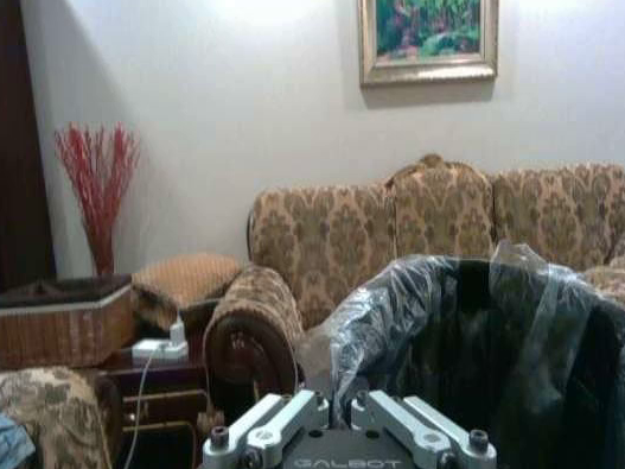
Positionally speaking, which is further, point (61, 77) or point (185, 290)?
point (61, 77)

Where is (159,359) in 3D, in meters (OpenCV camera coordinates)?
(-0.602, 0.367, 1.501)

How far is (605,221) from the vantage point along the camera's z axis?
2011 mm

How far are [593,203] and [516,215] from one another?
413 millimetres

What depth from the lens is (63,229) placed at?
86.11 inches

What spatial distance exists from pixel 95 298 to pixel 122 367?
22.9 centimetres

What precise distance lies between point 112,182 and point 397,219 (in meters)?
1.52

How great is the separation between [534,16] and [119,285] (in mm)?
2477

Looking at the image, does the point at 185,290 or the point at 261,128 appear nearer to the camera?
the point at 185,290

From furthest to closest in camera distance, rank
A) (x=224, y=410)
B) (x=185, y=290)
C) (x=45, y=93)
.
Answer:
(x=45, y=93), (x=185, y=290), (x=224, y=410)

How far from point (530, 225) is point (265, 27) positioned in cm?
164.0

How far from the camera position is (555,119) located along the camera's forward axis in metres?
2.32

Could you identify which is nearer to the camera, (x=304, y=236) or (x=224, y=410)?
(x=224, y=410)

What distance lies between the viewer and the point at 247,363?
141.3 centimetres

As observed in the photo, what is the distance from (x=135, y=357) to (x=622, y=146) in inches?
111.89

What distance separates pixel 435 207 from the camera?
201.6cm

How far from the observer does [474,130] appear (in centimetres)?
229.8

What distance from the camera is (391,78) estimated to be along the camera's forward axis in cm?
222.5

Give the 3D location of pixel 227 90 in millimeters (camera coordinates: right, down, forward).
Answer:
(-481, -603, 2197)

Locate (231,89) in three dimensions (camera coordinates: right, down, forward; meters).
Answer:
(-0.455, -0.609, 2.198)

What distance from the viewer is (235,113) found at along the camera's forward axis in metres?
2.21

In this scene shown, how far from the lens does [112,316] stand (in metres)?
1.54

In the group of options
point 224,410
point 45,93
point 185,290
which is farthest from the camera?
point 45,93
